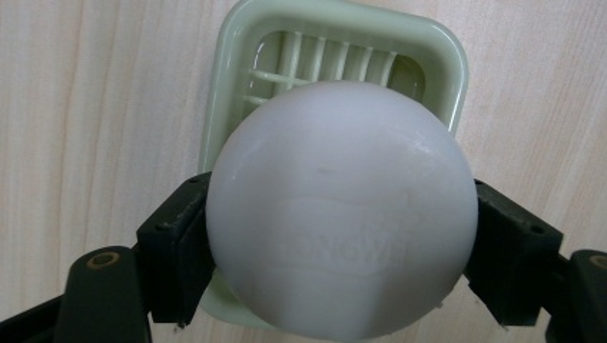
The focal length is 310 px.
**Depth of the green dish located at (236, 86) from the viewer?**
4.3 inches

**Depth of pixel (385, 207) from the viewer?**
2.6 inches

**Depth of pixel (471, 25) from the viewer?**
5.1 inches

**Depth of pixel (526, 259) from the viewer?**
2.6 inches

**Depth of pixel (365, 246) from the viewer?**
2.7 inches

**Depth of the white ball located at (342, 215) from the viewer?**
2.6 inches

